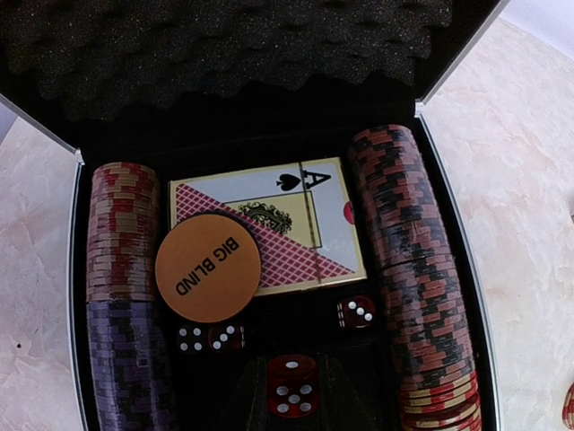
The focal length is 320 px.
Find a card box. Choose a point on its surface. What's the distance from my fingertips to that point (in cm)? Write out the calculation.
Where the fingertips would meet: at (291, 373), depth ≈ 9.4 cm
Card box: at (269, 224), depth ≈ 15.0 cm
Forward = object depth - fingertip depth = 15.0 - 9.4 = 5.6 cm
Right of the fingertips ≈ -1.0 cm
Down from the fingertips ≈ -4.7 cm
Distance = √(forward² + right² + down²) = √(5.6² + (-1.0)² + (-4.7)²) = 7.4 cm
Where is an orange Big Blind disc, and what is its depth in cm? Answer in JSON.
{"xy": [208, 267], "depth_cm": 13.5}
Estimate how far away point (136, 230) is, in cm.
13.5
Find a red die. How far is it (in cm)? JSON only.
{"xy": [291, 382], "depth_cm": 8.9}
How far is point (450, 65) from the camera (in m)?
0.125
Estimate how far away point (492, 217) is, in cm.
18.3
